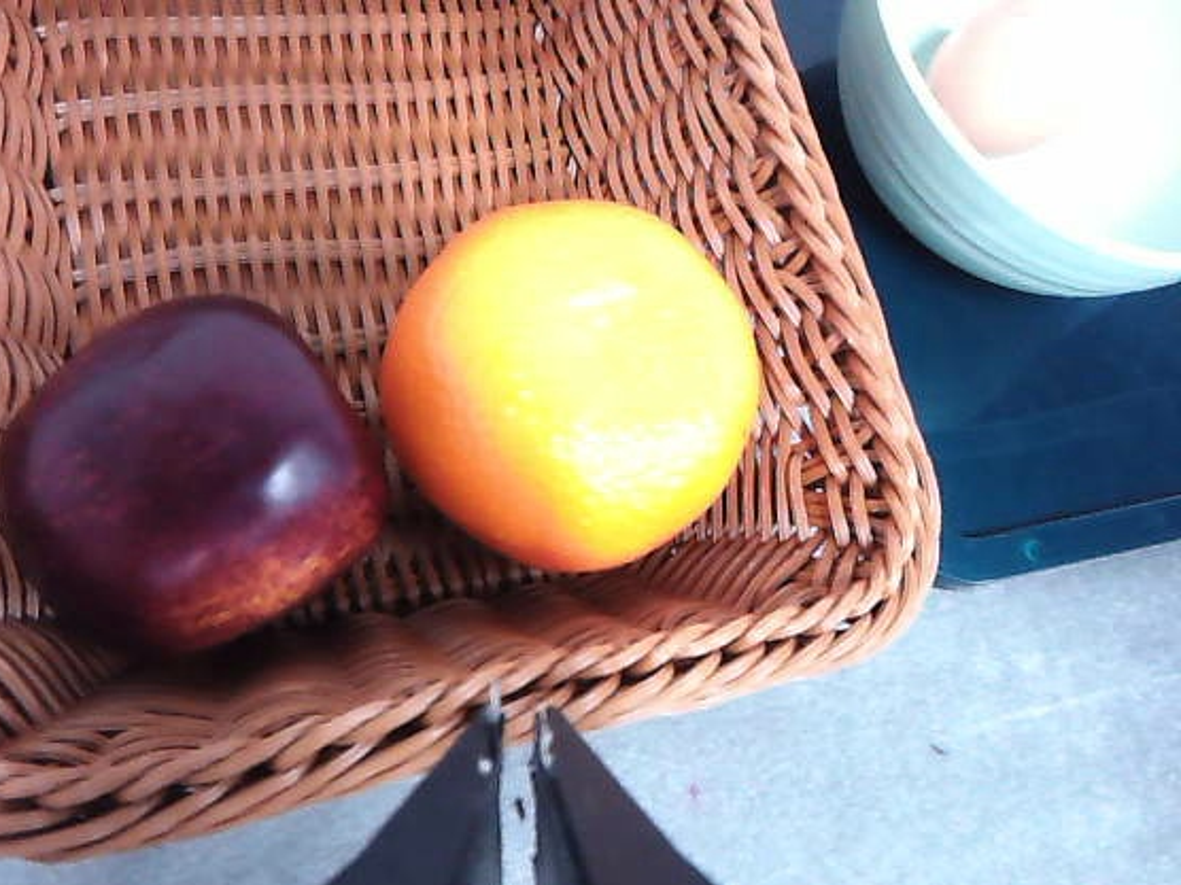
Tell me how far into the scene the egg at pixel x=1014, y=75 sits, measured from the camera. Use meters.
0.304 meters
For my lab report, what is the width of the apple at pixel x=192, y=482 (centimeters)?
5.8 centimeters
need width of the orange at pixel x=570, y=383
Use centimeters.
7.2 centimeters
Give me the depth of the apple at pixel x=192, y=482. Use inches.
6.2 inches
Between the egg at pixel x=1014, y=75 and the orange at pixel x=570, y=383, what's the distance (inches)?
8.8 inches
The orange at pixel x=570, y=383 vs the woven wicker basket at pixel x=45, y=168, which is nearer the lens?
The orange
